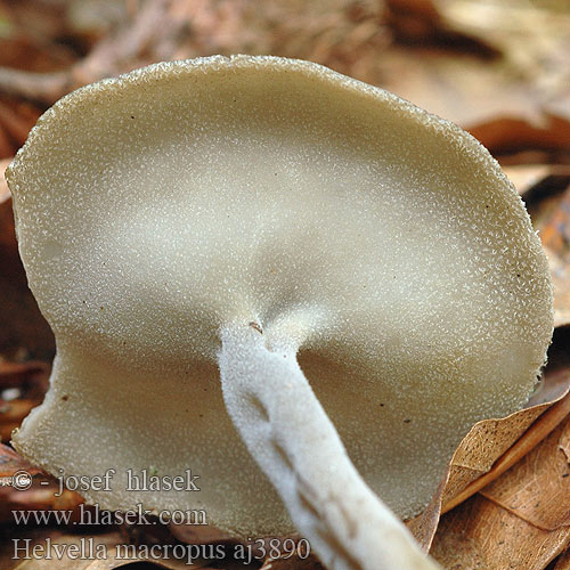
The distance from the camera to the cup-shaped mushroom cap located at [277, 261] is 6cm.
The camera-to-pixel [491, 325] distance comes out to 7cm.
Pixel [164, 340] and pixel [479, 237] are 2cm apart.
